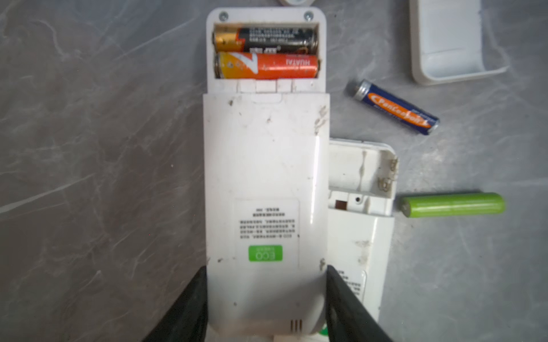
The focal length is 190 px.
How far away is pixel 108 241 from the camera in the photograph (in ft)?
0.471

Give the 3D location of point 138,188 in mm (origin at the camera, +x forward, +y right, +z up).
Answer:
(137, -91, -14)

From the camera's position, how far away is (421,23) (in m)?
0.099

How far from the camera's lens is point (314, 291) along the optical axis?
84 millimetres

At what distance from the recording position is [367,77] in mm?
108

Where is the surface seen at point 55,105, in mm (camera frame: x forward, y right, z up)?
(144, -159, 44)

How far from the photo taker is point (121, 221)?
0.461ft

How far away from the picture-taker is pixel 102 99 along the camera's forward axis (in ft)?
0.450

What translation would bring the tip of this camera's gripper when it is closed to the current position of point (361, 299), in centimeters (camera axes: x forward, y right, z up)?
(0.5, 4.9, -1.3)

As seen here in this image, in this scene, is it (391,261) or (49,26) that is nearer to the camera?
(391,261)

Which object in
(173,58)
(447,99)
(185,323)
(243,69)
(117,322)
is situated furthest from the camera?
(117,322)

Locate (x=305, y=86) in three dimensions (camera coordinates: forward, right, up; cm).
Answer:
(8.2, 1.6, 3.3)

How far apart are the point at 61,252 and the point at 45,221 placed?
2.7cm

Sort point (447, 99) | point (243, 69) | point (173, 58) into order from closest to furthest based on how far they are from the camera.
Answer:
point (243, 69) → point (447, 99) → point (173, 58)

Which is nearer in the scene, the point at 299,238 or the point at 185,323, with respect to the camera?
the point at 185,323

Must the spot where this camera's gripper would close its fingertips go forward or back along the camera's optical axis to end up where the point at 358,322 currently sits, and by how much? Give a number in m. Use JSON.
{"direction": "back", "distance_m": 0.031}

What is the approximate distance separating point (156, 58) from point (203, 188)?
0.087 meters

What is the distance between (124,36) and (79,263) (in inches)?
6.40

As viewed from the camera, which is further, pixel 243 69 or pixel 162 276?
pixel 162 276

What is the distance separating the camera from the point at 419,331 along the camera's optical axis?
112 millimetres

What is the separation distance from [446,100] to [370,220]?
2.90 inches

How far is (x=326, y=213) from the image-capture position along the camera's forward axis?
0.083m

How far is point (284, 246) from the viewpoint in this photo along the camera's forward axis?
0.272ft

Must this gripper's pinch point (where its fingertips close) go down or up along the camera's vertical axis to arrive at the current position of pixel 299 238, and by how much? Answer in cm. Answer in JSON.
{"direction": "up", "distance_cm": 2.2}

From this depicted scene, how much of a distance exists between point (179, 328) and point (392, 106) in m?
0.126

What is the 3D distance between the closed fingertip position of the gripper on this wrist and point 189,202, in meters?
0.070

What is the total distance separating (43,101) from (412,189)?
262 mm
